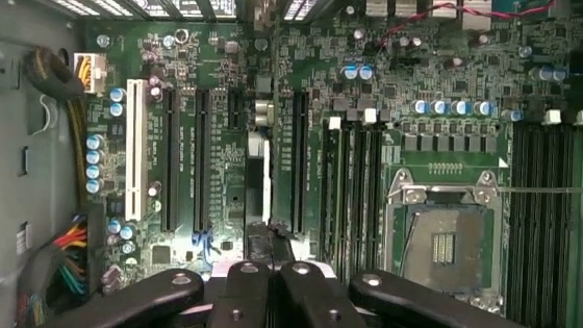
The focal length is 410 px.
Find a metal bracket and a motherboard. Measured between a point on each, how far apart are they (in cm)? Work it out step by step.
Metal bracket: at (406, 192), depth ≈ 26.1 cm
Motherboard: at (391, 151), depth ≈ 26.2 cm
Gap across the image ≈ 2.7 cm
Depth gap = 26.2 − 26.1 = 0.1 cm
Distance = √(gap across the image² + depth gap²) = √(2.7² + 0.1²) = 2.7 cm
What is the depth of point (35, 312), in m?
0.194
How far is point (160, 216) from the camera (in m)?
0.260
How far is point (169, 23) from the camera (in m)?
0.260
